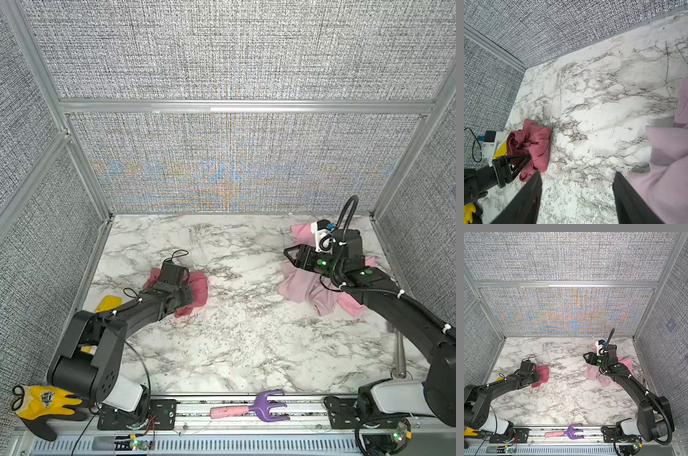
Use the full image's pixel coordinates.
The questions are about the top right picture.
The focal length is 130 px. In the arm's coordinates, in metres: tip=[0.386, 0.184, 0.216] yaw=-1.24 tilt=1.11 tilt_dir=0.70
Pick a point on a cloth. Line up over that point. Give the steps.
Cloth: at (537, 143)
Going straight down, the gripper lands at: (636, 181)
Error right in the picture ≈ -0.272 m
Error up in the picture ≈ 0.104 m
Picture right, in the arm's axes = (cos(yaw), sin(yaw)) = (cos(-1.24), sin(-1.24)) = (0.325, -0.946)
Picture up, in the arm's axes = (-sin(yaw), cos(yaw)) = (0.946, 0.325)
Move = error right · picture right + error up · picture up = -0.272 · (0.325, -0.946) + 0.104 · (0.946, 0.325) = (0.010, 0.291) m
New position = tip + move = (0.386, 0.184) + (0.010, 0.291) = (0.396, 0.475) m
Length of the move = √(0.010² + 0.291²) = 0.291 m
Lined up to begin with (within 0.02 m)? 0.291 ≥ 0.02, so no
